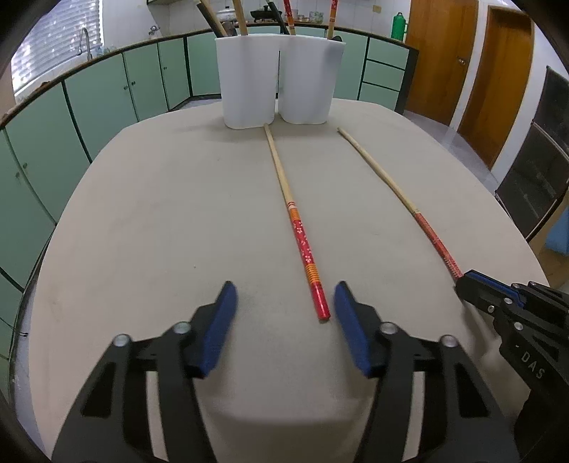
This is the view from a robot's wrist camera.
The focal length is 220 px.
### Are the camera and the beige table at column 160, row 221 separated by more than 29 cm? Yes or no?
no

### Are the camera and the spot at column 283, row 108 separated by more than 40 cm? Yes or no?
no

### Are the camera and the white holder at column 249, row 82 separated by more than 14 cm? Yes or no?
yes

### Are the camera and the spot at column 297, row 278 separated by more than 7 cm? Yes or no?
yes

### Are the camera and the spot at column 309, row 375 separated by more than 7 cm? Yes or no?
yes

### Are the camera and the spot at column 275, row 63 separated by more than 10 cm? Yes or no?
yes

